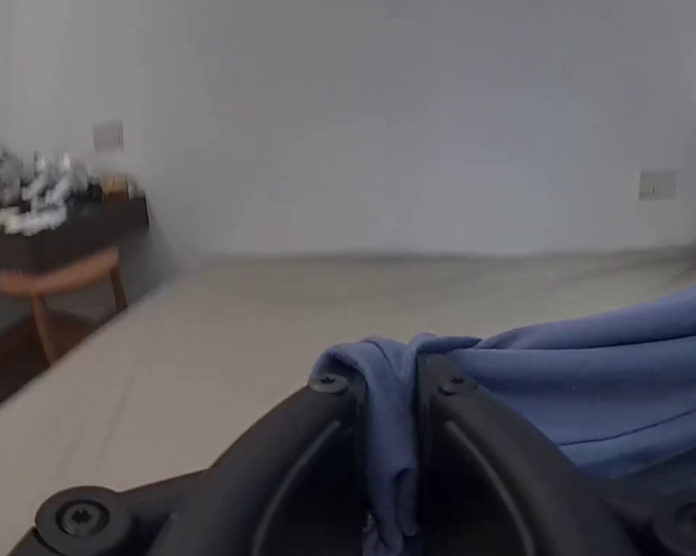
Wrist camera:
Of the spot at pixel (196,381) and the spot at pixel (107,236), is the latter farther from the camera? Return a boolean.
True
Please estimate how far the spot at pixel (177,228) lies from the spot at pixel (196,381).
Just about 0.926 m.
How far into the scene is the spot at pixel (52,283), counting from the camera?
Roughly 1.020 m.
The spot at pixel (685,111) from the spot at pixel (227,158), distance?
Somewhere around 1.750 m.
